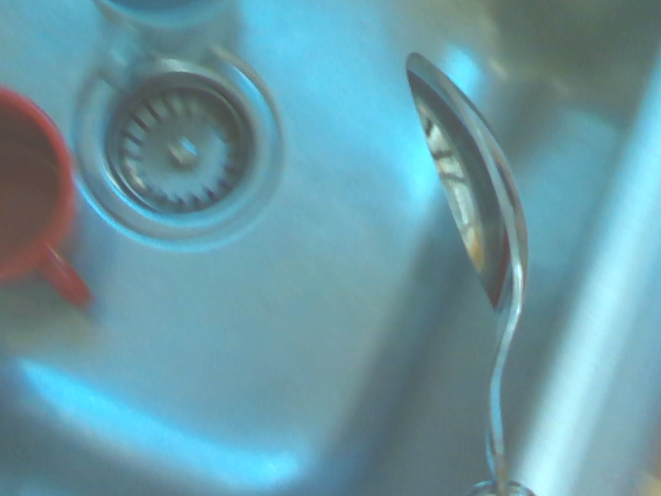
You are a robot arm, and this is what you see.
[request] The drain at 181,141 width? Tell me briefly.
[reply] Maybe 7.9 centimeters.
